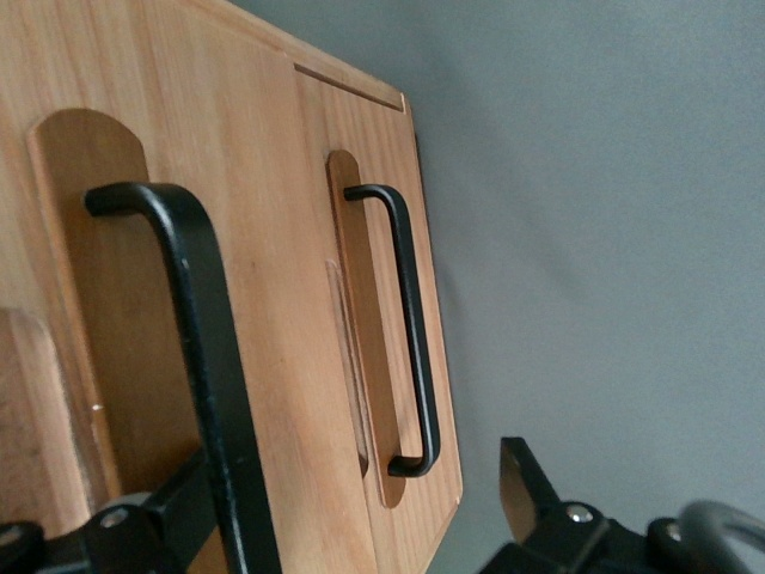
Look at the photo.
<question>The handle near (179,220) is on the left or the right of the end effector?
Options: right | left</question>
<answer>left</answer>
<question>In the hand cam, gripper up or down to aim squarely at the handle near (179,220)?
Options: down | up</question>
<answer>up</answer>
